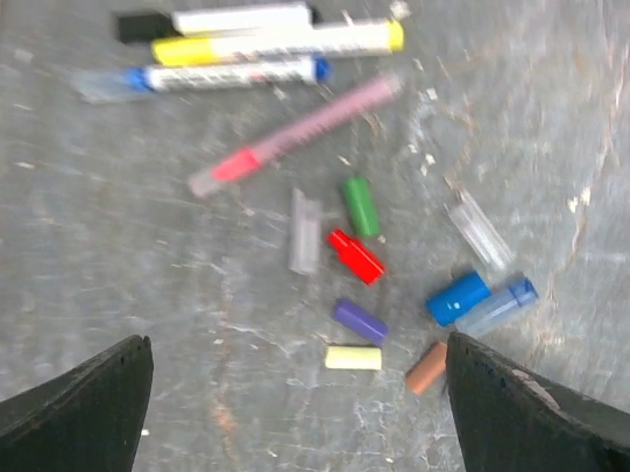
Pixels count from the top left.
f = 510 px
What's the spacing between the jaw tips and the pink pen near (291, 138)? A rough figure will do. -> 14 centimeters
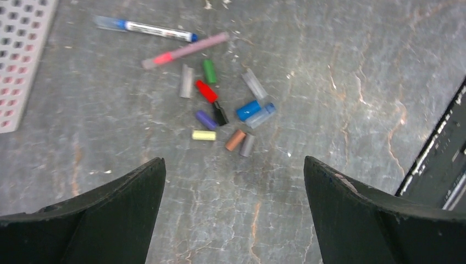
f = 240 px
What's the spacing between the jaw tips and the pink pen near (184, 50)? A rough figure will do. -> 21 centimeters
